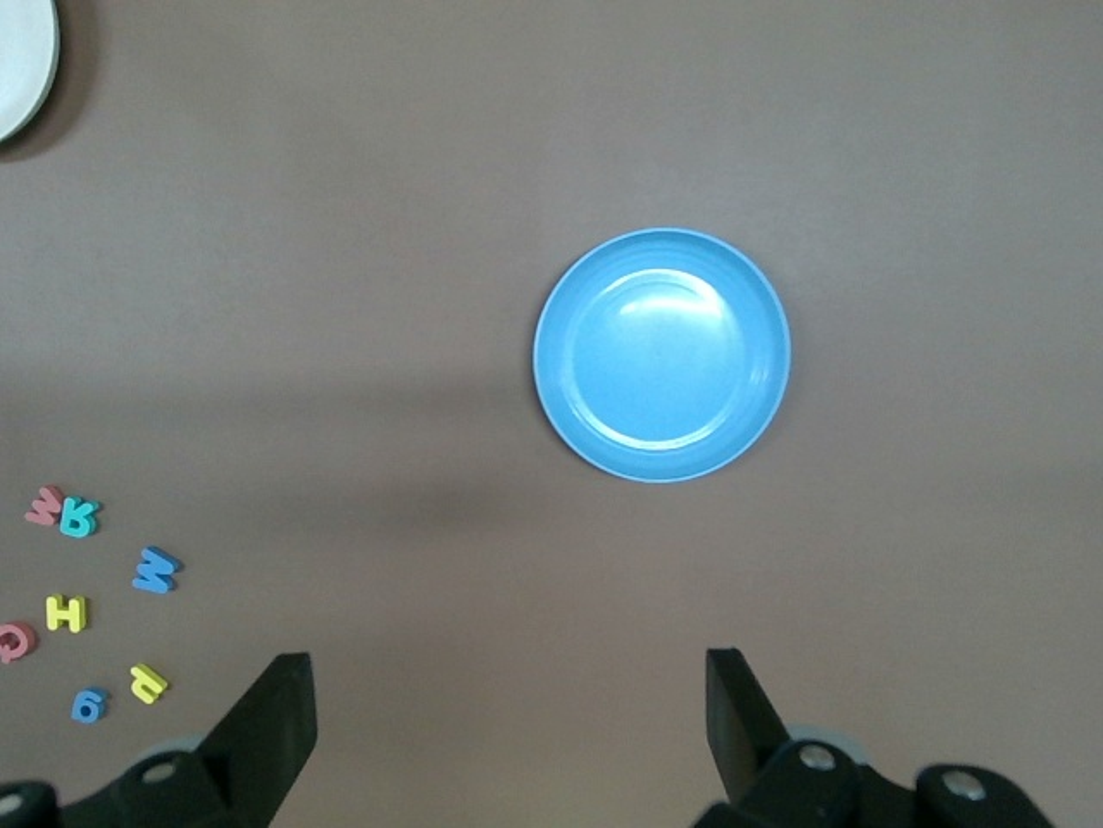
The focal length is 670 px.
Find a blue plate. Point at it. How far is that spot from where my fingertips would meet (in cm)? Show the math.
Where the fingertips would meet: at (511, 659), depth ≈ 16.4 cm
Blue plate: at (662, 356), depth ≈ 53.3 cm
Forward = object depth − fingertip depth = 53.3 − 16.4 = 36.9 cm
Right of the fingertips ≈ 9.6 cm
Down from the fingertips ≈ -10.8 cm
Total distance = √(forward² + right² + down²) = √(36.9² + 9.6² + (-10.8)²) = 39.6 cm
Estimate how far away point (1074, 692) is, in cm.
56.8
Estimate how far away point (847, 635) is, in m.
0.567
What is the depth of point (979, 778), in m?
0.094
